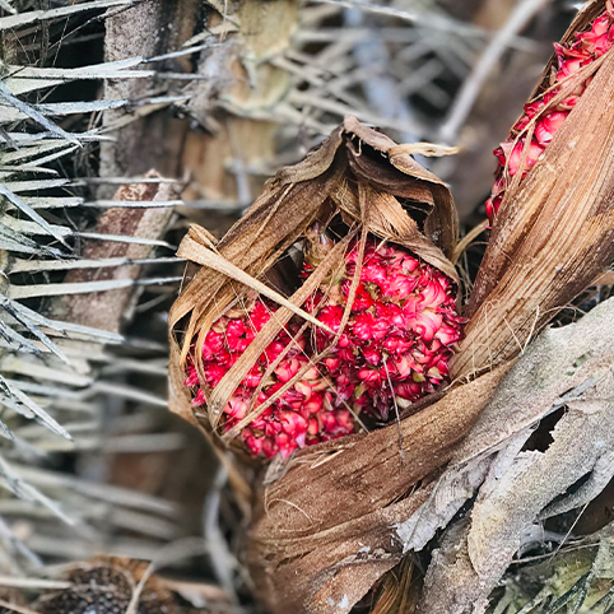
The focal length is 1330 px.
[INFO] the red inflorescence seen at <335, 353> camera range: 16.4 in
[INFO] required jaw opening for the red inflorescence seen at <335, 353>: 2.0 in
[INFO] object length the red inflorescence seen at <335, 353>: 3.5 in
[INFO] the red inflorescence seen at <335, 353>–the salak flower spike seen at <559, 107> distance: 4.1 in
